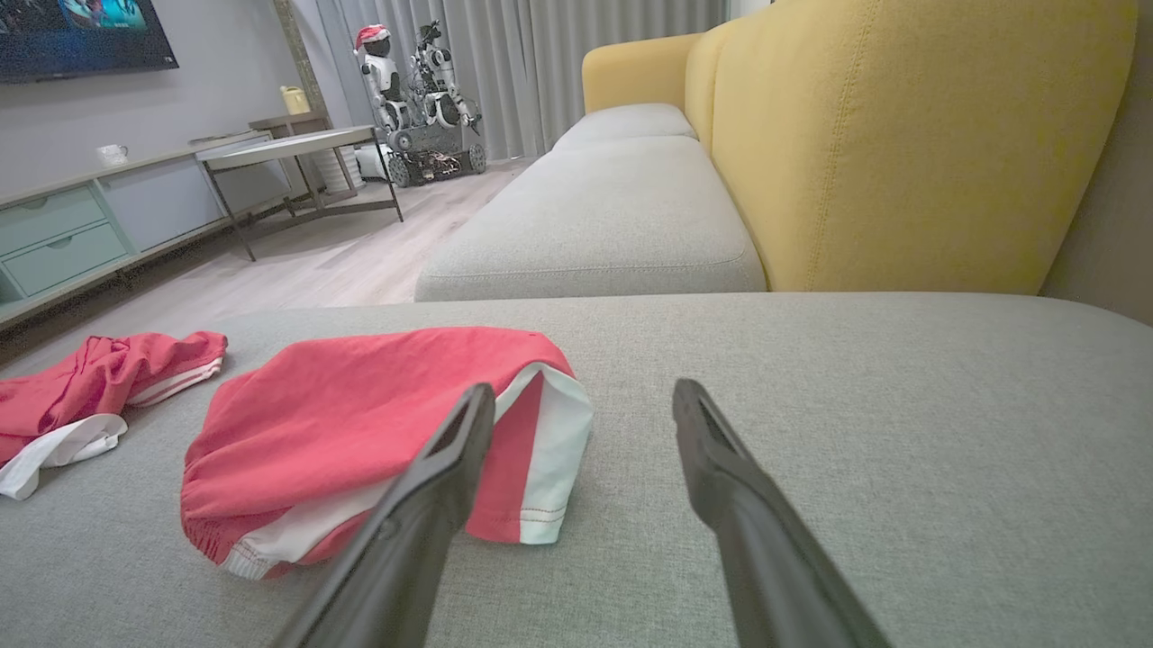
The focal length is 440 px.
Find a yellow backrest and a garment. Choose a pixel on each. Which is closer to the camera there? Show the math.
Yellow backrest: pixel (914, 113), depth ≈ 44.1 cm
Garment: pixel (322, 421), depth ≈ 23.9 cm
Compare the depths: 23.9 < 44.1
Closer to the camera: garment
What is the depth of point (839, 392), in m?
0.30
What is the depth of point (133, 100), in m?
2.05
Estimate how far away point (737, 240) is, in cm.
67.5
